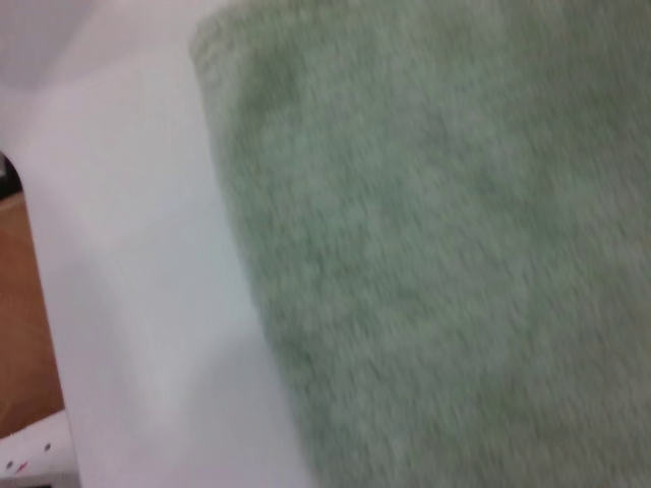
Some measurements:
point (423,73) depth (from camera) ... 9.6 inches
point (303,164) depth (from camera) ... 9.4 inches
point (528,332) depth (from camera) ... 8.1 inches
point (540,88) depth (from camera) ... 9.1 inches
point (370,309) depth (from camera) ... 8.6 inches
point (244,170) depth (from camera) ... 9.6 inches
